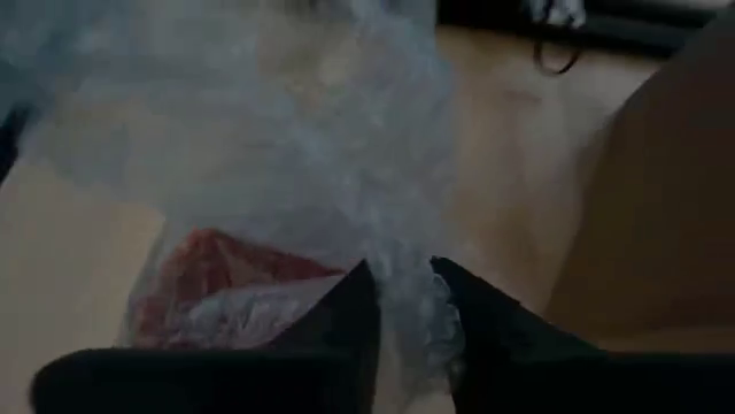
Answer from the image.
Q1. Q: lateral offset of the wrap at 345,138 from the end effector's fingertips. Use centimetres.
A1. 3.1 centimetres to the left

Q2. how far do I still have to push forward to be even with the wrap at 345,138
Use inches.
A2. 8.0 inches

